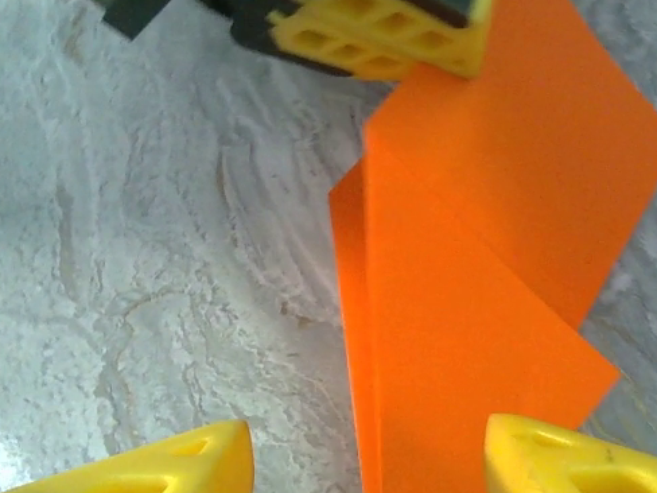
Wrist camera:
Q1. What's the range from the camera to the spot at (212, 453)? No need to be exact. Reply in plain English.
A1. About 0.08 m.

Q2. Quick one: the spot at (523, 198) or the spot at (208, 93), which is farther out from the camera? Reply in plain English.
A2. The spot at (208, 93), by depth.

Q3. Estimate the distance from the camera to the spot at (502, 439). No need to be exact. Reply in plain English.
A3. 0.08 m from the camera.

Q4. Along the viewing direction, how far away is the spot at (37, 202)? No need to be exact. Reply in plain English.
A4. The spot at (37, 202) sits about 0.20 m away.

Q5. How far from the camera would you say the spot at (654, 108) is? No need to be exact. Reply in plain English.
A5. Its depth is about 0.21 m.

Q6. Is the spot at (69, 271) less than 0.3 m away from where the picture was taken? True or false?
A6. true

